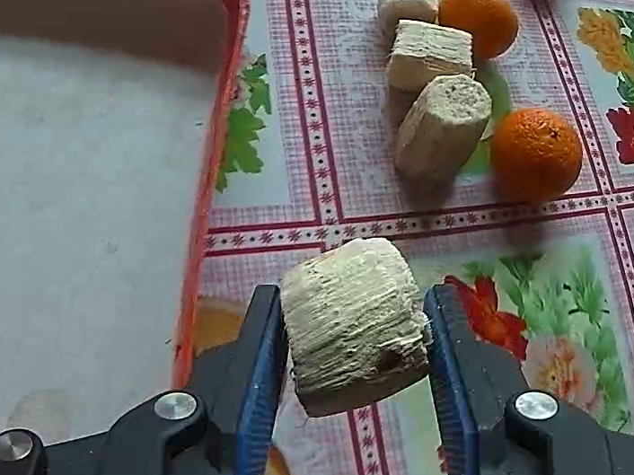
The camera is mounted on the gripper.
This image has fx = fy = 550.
<question>Calculate the distance from the pale beige chunk @ (423, 53) to the beige cut fruit chunk @ (358, 329). Round it. Spell it out.</question>
<answer>Five inches.</answer>
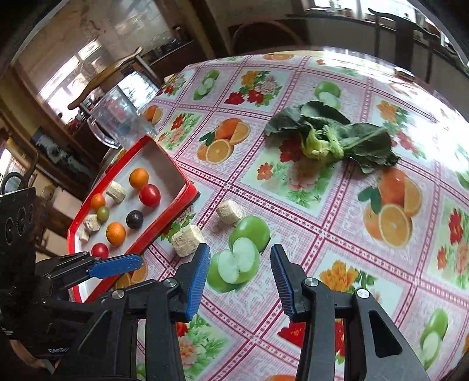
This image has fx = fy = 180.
<question>Calculate the distance from the red tray @ (144, 236) to the green fruit @ (253, 228). Round it. Spell it out.</question>
<answer>Five inches.</answer>
